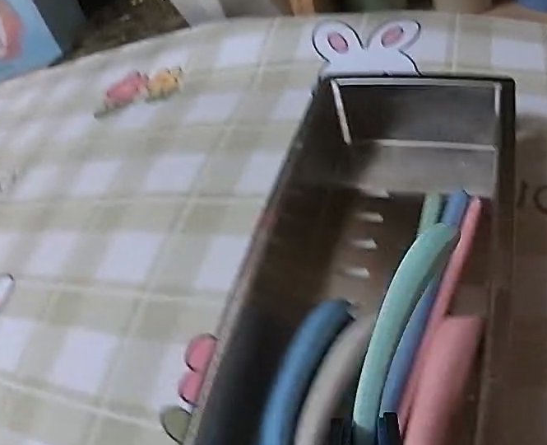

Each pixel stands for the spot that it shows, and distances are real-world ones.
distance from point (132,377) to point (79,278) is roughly 8.0 cm
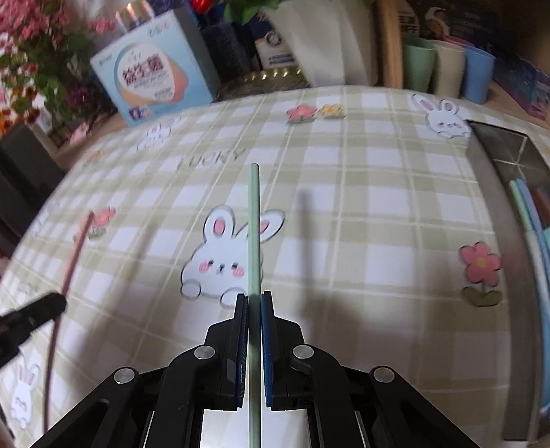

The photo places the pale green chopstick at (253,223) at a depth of 15.2 cm.
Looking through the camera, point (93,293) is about 20.6 cm away.
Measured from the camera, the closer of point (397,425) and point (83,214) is point (397,425).
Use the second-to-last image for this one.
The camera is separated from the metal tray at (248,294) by 17.9 cm.
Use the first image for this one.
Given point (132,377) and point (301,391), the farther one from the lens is point (132,377).
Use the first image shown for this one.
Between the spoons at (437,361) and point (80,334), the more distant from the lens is point (80,334).
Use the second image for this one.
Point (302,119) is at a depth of 31.6 cm.
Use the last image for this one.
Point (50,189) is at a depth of 55.2 cm.
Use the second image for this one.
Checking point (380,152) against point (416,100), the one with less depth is point (380,152).
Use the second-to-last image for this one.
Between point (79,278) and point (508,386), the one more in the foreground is point (508,386).
